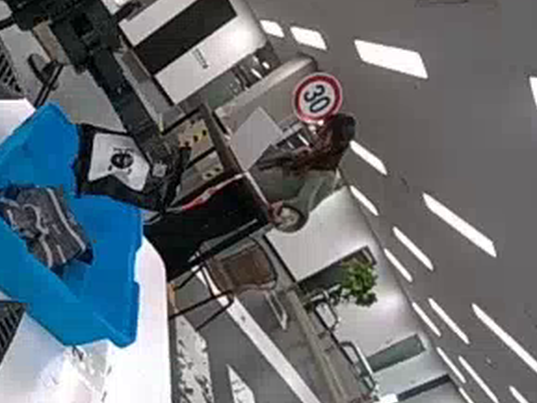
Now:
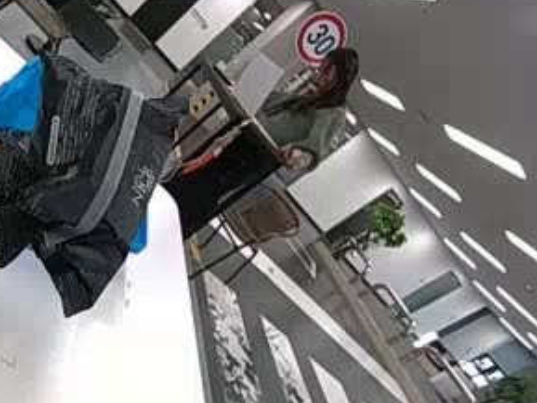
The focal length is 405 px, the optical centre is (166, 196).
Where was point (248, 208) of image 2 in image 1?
[228, 256]
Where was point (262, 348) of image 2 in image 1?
[226, 402]
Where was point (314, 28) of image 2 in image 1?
[312, 87]
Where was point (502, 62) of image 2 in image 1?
[483, 144]
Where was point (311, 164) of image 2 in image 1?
[297, 223]
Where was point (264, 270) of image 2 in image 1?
[237, 318]
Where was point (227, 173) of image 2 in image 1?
[213, 221]
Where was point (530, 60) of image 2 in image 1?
[508, 147]
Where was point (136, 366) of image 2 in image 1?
out of view
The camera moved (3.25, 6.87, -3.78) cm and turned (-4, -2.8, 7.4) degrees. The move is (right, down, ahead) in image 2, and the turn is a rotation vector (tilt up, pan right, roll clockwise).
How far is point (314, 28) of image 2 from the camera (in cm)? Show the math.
In image 1: (312, 87)
Lens distortion: small
With the camera's turn undone = (312, 87) rotated by (4, 2.8, -7.4) degrees = (321, 34)
Disparity in x = 321 - 314 = 7 px, too small to triangulate
Depth by eye ≈ 344.3 cm
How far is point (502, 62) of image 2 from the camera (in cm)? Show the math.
In image 1: (483, 144)
Lens distortion: small
With the camera's turn undone = (483, 144) rotated by (4, 2.8, -7.4) degrees = (510, 68)
Disparity in x = 510 - 502 = 8 px, too small to triangulate
Depth by eye ≈ 332.7 cm
